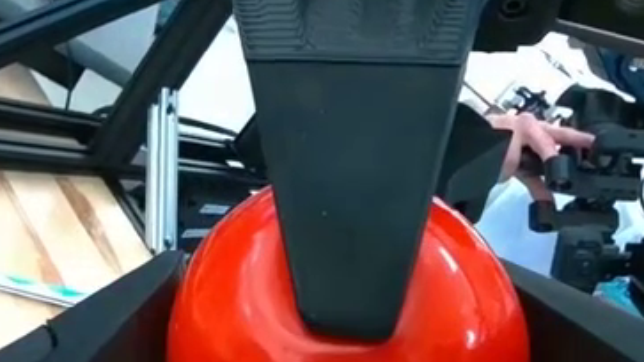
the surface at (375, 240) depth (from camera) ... 69 mm
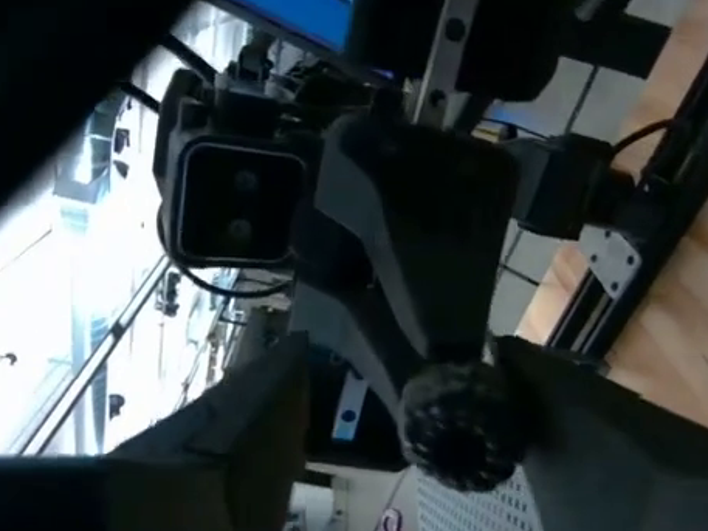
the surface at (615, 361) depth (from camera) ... 487 mm
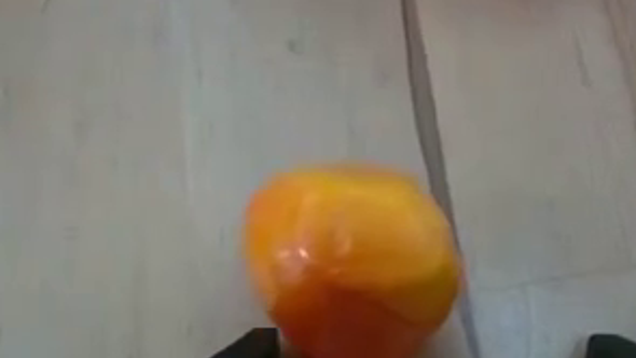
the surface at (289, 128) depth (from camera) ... 110 mm
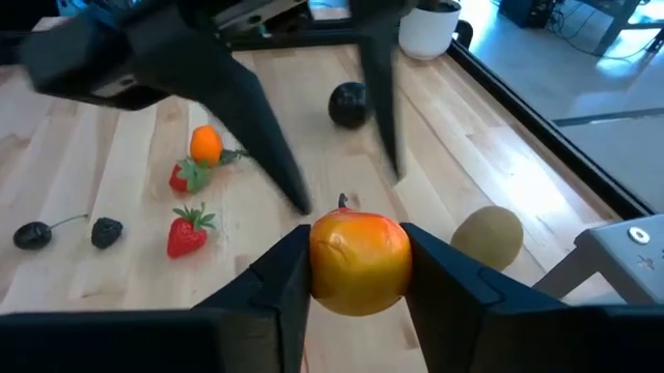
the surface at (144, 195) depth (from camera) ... 345 mm
